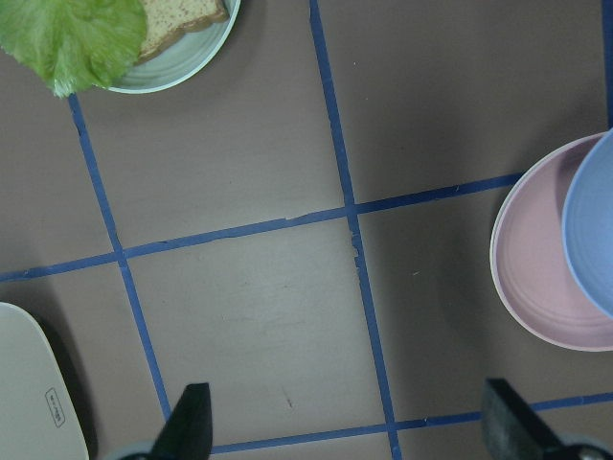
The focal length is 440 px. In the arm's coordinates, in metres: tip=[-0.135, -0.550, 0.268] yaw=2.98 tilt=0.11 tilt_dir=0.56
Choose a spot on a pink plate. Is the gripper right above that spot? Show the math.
Pink plate: at (539, 291)
Going straight down, the gripper lands at: (347, 236)
Offset right in the image ≈ 0.182 m
Offset up in the image ≈ -0.053 m
Image right, in the arm's axes = (cos(yaw), sin(yaw)) = (cos(2.98), sin(2.98)) = (-0.987, 0.161)
Image up, in the arm's axes = (-sin(yaw), cos(yaw)) = (-0.161, -0.987)
Move = offset right * image right + offset up * image up = 0.182 * (-0.987, 0.161) + (-0.053) * (-0.161, -0.987) = (-0.171, 0.082) m
Goal = tip + move = (-0.135, -0.550) + (-0.171, 0.082) = (-0.306, -0.468) m
Distance to move = sqrt((-0.171)^2 + 0.082^2) = 0.190 m
Lined up (within 0.02 m)? 0.190 >= 0.02, so no
